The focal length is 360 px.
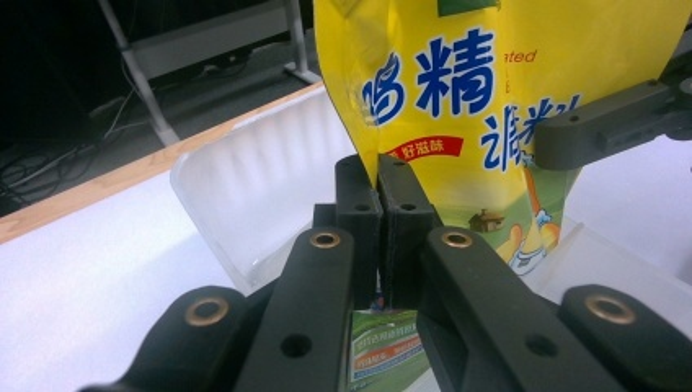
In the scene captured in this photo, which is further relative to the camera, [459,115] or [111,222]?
[111,222]

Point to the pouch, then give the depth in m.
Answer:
(480,90), 0.100 m

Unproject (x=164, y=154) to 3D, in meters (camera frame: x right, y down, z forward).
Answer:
(-0.189, -0.044, 0.366)

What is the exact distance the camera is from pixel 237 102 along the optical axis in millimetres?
1772

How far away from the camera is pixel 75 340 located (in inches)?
7.91

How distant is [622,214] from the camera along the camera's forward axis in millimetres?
246

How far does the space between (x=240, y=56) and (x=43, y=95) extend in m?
1.042

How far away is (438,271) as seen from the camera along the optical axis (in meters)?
0.069

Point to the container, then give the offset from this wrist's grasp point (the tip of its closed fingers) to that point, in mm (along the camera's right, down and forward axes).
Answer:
(245, 196), offset (-64, 5, 100)

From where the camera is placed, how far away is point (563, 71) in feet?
0.399

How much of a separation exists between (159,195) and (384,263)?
26.4cm

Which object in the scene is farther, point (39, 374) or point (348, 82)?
point (39, 374)

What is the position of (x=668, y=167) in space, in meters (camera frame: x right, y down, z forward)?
(0.256, -0.023, 0.279)

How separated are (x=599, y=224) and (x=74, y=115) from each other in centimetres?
166.1

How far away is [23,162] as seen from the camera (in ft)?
4.883

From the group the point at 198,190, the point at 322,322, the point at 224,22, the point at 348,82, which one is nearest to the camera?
the point at 322,322

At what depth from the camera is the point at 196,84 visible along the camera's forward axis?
193.4cm

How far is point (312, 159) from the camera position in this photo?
230 mm

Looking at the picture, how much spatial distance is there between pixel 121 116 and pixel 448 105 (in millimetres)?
1933
